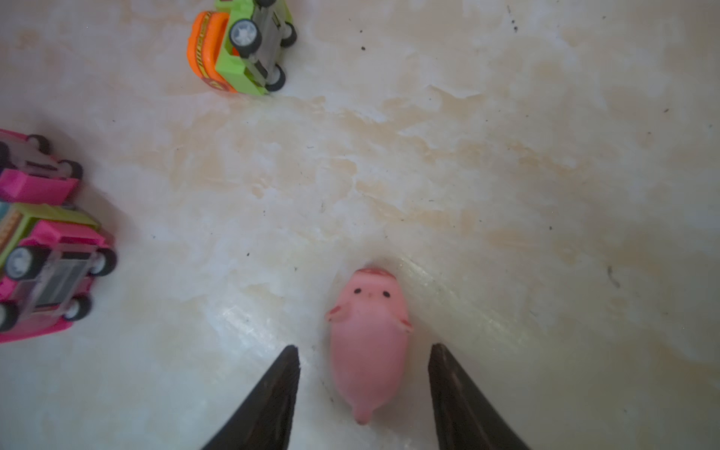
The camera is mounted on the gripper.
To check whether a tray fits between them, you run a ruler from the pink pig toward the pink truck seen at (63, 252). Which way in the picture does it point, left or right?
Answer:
Left
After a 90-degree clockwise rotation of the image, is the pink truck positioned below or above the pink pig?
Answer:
Above
